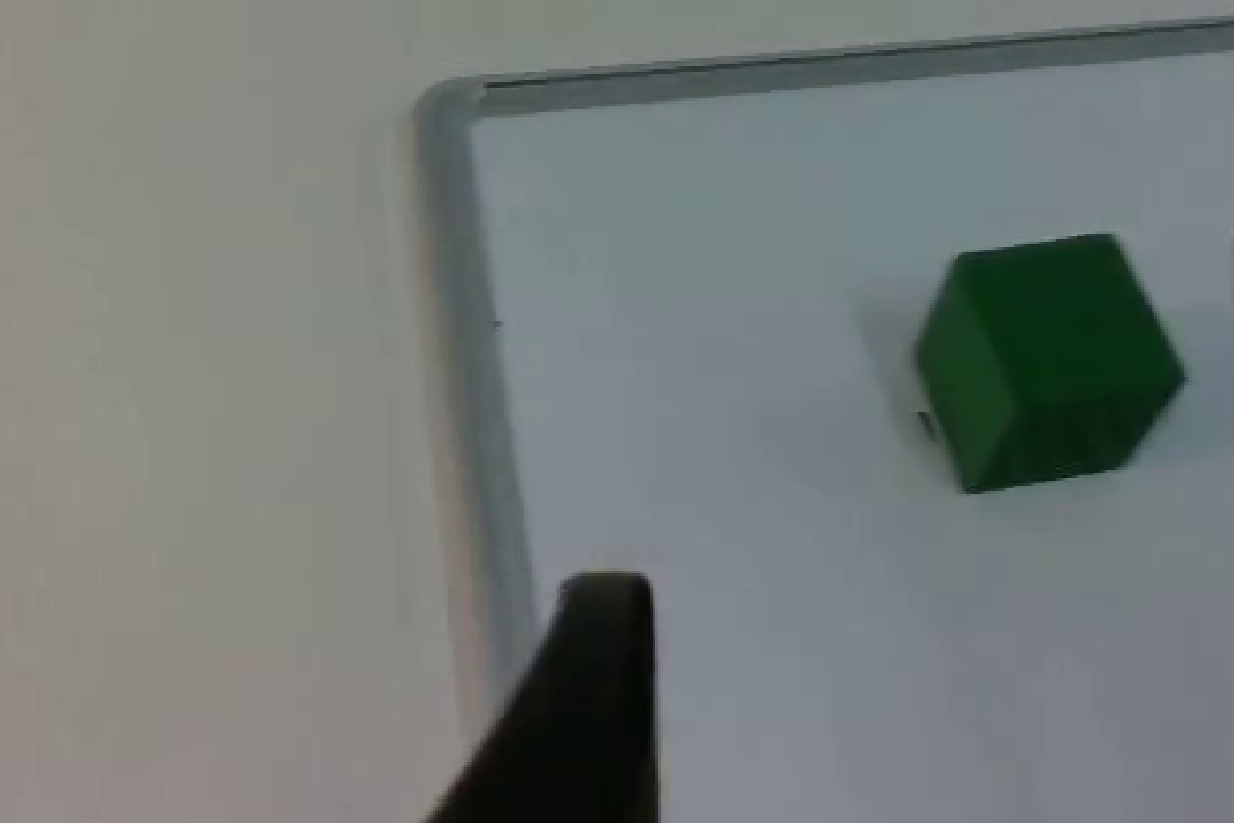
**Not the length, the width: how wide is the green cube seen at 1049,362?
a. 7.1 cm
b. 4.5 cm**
a

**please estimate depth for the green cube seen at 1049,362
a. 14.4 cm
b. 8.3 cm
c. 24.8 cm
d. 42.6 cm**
d

